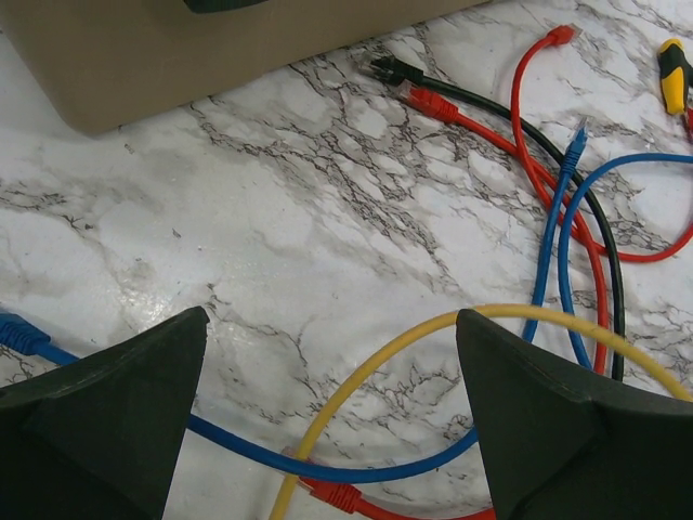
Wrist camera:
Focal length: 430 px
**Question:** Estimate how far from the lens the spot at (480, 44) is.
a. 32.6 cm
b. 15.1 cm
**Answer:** a. 32.6 cm

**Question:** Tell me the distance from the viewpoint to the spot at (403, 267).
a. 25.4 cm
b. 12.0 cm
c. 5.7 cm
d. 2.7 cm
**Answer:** a. 25.4 cm

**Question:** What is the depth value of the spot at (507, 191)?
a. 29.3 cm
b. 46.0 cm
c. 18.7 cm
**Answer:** a. 29.3 cm

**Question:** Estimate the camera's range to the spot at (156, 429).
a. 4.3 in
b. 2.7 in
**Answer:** a. 4.3 in

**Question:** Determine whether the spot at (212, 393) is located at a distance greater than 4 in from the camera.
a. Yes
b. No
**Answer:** a. Yes

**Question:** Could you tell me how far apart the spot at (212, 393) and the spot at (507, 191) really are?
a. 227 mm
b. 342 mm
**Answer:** a. 227 mm

